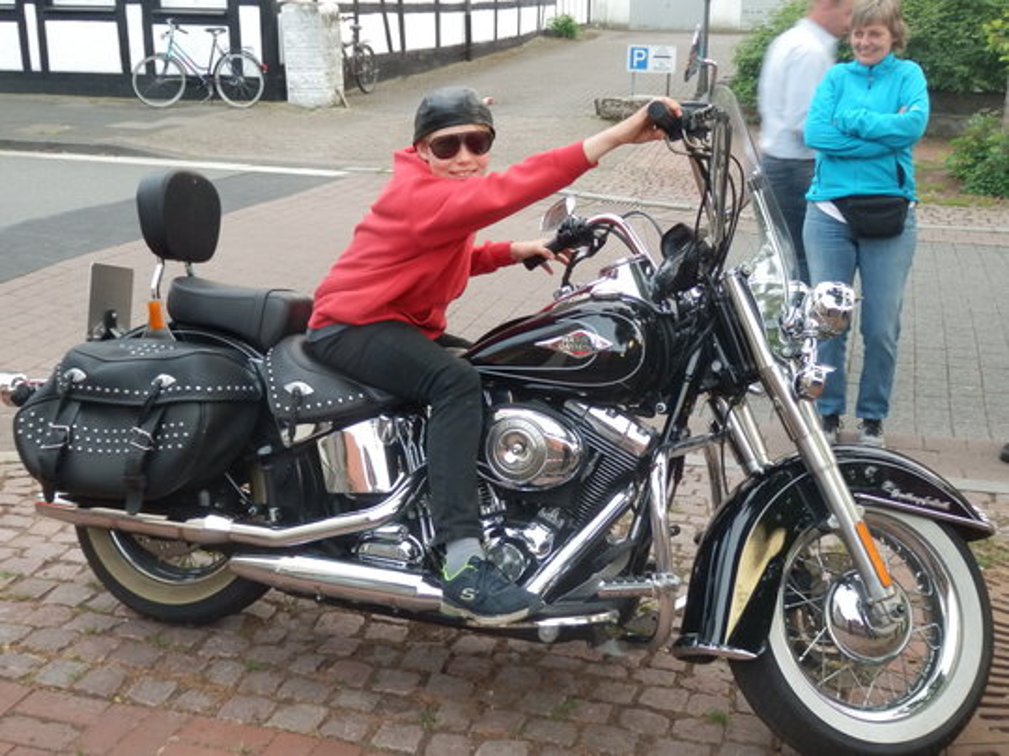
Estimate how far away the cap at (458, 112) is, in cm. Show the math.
Edges: (413, 121), (490, 111)
Physical size: about 16.7 cm
Apparent size = sqrt((490 - 413)^2 + (121 - 111)^2) = 78 px
Focal length: about 1170 px
Distance = focal length * physical size / apparent size = 1170 * 16.7 / 78 = 250.5 cm
